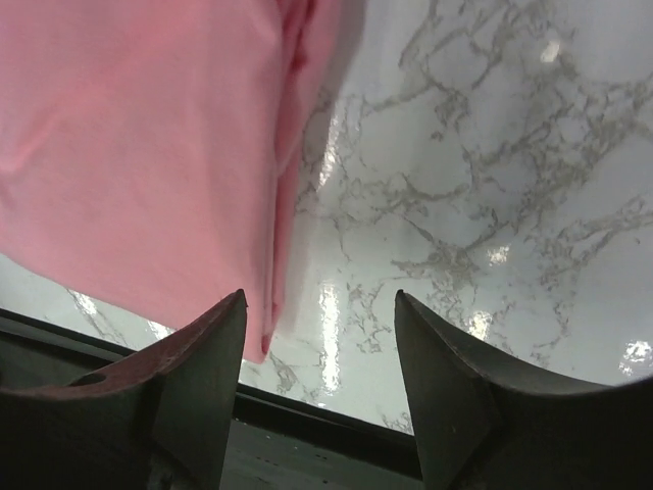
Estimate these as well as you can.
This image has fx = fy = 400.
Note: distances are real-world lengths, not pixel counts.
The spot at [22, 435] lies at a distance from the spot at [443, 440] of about 8 cm.
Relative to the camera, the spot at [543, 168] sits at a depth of 13 cm.
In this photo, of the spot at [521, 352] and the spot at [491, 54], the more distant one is the spot at [521, 352].
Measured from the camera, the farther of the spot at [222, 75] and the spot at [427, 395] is the spot at [222, 75].
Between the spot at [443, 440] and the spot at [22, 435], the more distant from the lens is the spot at [443, 440].
